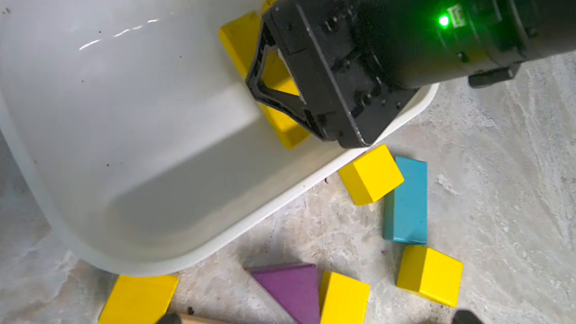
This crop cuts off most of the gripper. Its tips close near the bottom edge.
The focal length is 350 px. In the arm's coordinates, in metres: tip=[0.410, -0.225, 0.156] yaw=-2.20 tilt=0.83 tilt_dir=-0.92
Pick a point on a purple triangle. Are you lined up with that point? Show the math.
Purple triangle: at (287, 281)
Spot straight below the gripper: (257, 283)
Error right in the picture ≈ 0.018 m
Error up in the picture ≈ 0.001 m
Picture right, in the arm's axes = (cos(yaw), sin(yaw)) = (cos(-2.20), sin(-2.20)) = (-0.589, -0.808)
Picture up, in the arm's axes = (-sin(yaw), cos(yaw)) = (0.808, -0.589)
Move = error right × picture right + error up × picture up = 0.018 × (-0.589, -0.808) + 0.001 × (0.808, -0.589) = (-0.010, -0.015) m
Target = tip + move = (0.410, -0.225) + (-0.010, -0.015) = (0.400, -0.240) m
Distance to move = √((-0.010)² + (-0.015)²) = 0.018 m
Lined up (within 0.02 m)? 0.018 < 0.02, so yes
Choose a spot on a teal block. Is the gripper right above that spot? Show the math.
Teal block: at (404, 227)
Spot straight below the gripper: (257, 283)
Error right in the picture ≈ 0.107 m
Error up in the picture ≈ 0.031 m
Picture right, in the arm's axes = (cos(yaw), sin(yaw)) = (cos(-2.20), sin(-2.20)) = (-0.589, -0.808)
Picture up, in the arm's axes = (-sin(yaw), cos(yaw)) = (0.808, -0.589)
Move = error right × picture right + error up × picture up = 0.107 × (-0.589, -0.808) + 0.031 × (0.808, -0.589) = (-0.038, -0.105) m
Target = tip + move = (0.410, -0.225) + (-0.038, -0.105) = (0.372, -0.330) m
Distance to move = √((-0.038)² + (-0.105)²) = 0.112 m
Lined up (within 0.02 m)? 0.112 ≥ 0.02, so no
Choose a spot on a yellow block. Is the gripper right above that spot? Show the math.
Yellow block: at (342, 292)
Spot straight below the gripper: (257, 283)
Error right in the picture ≈ 0.057 m
Error up in the picture ≈ -0.008 m
Picture right, in the arm's axes = (cos(yaw), sin(yaw)) = (cos(-2.20), sin(-2.20)) = (-0.589, -0.808)
Picture up, in the arm's axes = (-sin(yaw), cos(yaw)) = (0.808, -0.589)
Move = error right × picture right + error up × picture up = 0.057 × (-0.589, -0.808) + (-0.008) × (0.808, -0.589) = (-0.040, -0.041) m
Target = tip + move = (0.410, -0.225) + (-0.040, -0.041) = (0.370, -0.266) m
Distance to move = √((-0.040)² + (-0.041)²) = 0.057 m
Lined up (within 0.02 m)? 0.057 ≥ 0.02, so no
